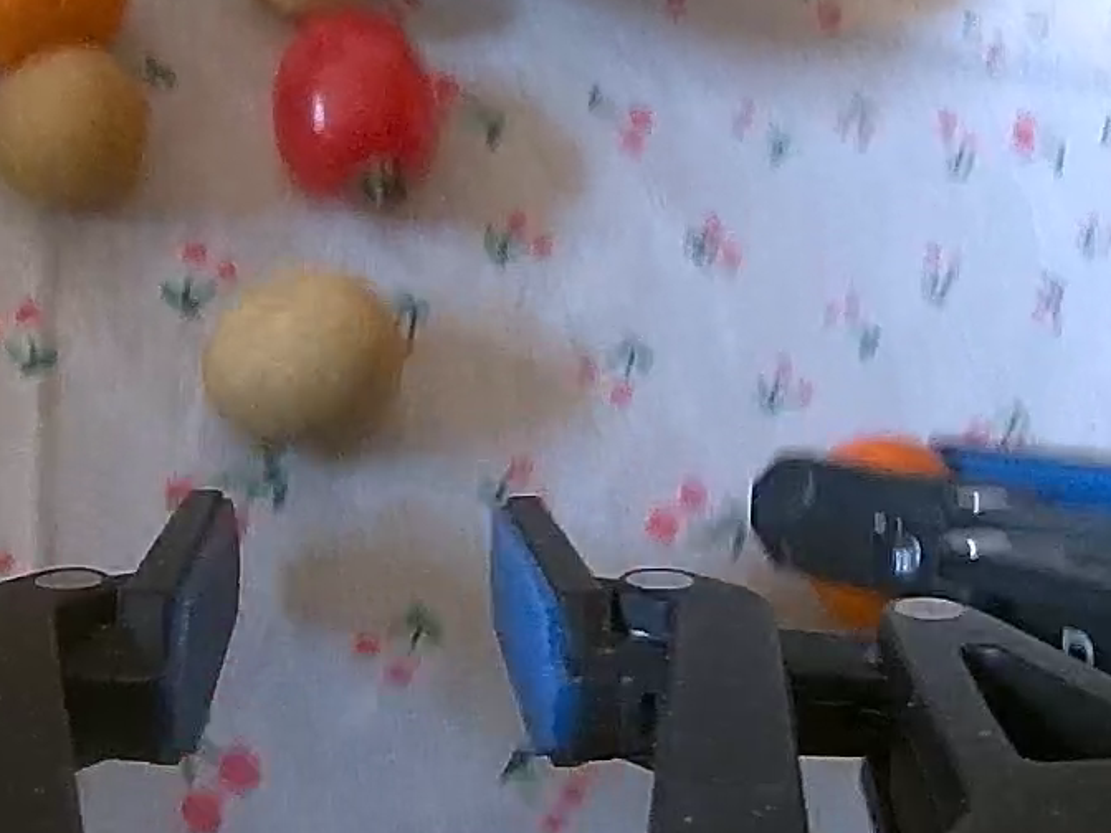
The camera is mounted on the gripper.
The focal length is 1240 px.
<question>what is distance of the tan fruit at (68, 118) to the camera</question>
<answer>189 mm</answer>
<question>what is distance of the red tomato at (354, 88) to the camera</question>
<answer>206 mm</answer>
<question>From this photo, how wide is the red tomato at (354, 88)?</question>
<answer>28 mm</answer>
